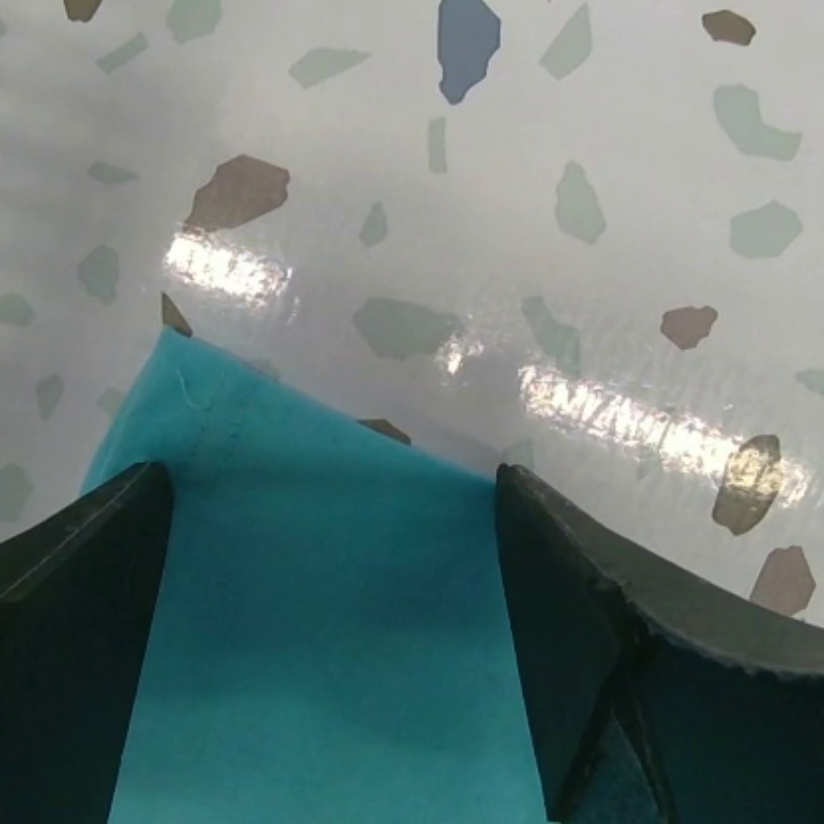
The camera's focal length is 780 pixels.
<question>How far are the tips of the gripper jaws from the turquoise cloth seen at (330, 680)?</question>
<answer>around 4.1 centimeters</answer>
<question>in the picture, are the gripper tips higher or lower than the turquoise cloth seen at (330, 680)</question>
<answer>higher</answer>
